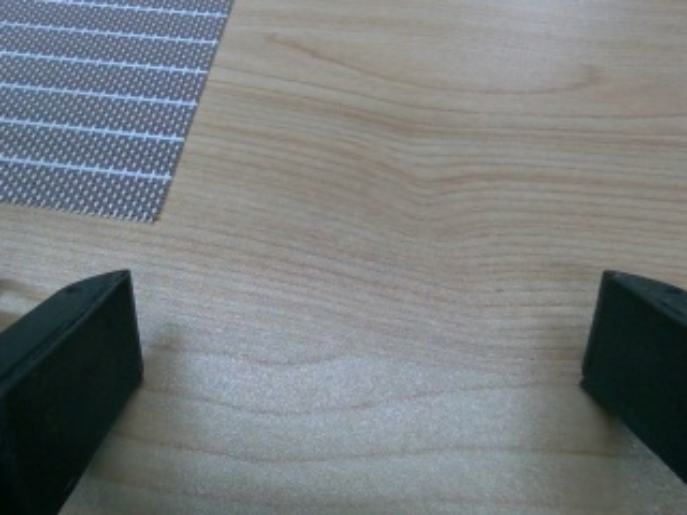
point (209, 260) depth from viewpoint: 4 inches
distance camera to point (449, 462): 4 inches
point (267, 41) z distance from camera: 6 inches
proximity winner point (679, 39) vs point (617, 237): point (617, 237)
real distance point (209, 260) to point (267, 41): 3 inches
